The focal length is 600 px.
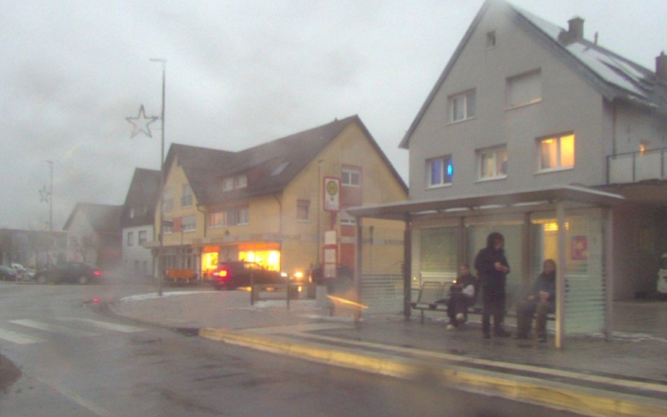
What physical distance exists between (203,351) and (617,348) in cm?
656

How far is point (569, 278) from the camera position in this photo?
8794 millimetres

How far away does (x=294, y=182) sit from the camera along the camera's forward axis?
4141 centimetres

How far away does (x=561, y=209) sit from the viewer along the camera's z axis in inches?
408

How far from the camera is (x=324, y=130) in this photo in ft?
155

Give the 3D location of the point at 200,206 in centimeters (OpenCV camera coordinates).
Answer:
(-1105, -14, 4951)

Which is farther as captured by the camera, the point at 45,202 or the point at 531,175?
the point at 45,202

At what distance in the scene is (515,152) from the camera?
2495 cm

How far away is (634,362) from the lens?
752cm

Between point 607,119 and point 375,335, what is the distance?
1578cm

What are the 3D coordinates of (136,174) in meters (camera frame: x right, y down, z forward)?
(-21.94, -3.60, 66.55)

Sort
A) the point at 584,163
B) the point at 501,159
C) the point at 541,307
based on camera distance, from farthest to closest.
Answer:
1. the point at 501,159
2. the point at 584,163
3. the point at 541,307

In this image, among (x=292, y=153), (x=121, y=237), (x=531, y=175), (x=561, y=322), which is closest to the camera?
(x=561, y=322)

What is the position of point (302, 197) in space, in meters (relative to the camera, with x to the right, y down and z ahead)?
(-2.23, -0.73, 41.69)

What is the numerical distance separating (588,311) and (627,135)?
15.9m

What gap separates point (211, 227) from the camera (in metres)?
49.8

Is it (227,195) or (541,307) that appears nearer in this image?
(541,307)

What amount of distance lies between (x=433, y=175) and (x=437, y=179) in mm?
590

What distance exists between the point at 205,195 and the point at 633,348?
4522cm

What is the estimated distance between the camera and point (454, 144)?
2768 centimetres

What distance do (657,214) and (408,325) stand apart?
1679cm

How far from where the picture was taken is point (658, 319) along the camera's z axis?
24.3 m

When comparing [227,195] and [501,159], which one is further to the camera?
[227,195]
